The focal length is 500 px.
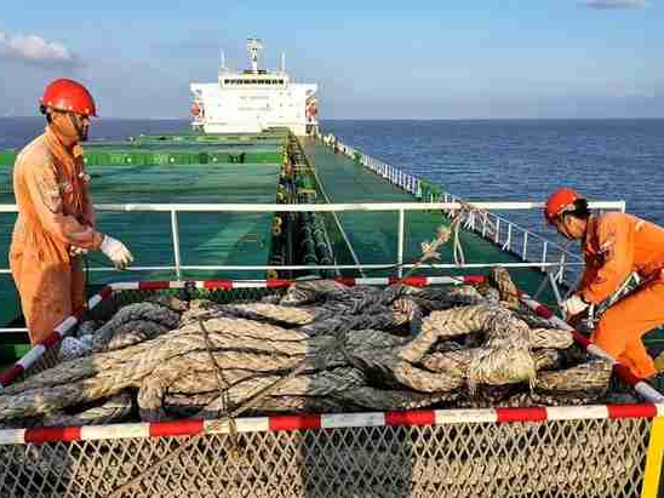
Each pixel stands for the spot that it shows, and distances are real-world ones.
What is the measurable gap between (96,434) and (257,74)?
42880mm

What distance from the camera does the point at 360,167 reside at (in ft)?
98.2

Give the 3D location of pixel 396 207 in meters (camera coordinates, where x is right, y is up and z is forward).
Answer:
(0.59, 0.38, 4.57)

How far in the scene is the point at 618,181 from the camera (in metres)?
41.5

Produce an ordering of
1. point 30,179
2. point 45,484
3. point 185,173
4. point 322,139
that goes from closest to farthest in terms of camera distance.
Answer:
point 45,484, point 30,179, point 185,173, point 322,139

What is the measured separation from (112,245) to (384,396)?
2.24m

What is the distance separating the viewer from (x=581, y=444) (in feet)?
7.27

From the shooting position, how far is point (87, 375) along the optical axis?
2455mm

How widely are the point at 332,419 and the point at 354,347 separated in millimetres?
569

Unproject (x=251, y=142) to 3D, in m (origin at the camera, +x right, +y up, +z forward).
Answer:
(-4.32, 5.71, 26.65)

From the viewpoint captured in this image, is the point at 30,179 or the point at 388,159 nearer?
the point at 30,179

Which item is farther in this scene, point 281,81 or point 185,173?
point 281,81

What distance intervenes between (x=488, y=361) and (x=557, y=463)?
53cm

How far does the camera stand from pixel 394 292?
330 centimetres

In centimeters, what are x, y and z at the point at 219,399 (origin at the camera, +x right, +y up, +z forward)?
(-53, -71, 235)

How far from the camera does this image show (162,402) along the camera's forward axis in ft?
7.79

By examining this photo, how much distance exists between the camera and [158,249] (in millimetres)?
7132

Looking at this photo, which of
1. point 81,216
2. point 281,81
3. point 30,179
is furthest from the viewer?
point 281,81

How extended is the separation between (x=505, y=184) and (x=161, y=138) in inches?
1073

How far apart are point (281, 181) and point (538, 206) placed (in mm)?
13097

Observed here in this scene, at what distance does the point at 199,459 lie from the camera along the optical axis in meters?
2.10

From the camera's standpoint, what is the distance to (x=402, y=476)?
220 centimetres

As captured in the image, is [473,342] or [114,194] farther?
[114,194]
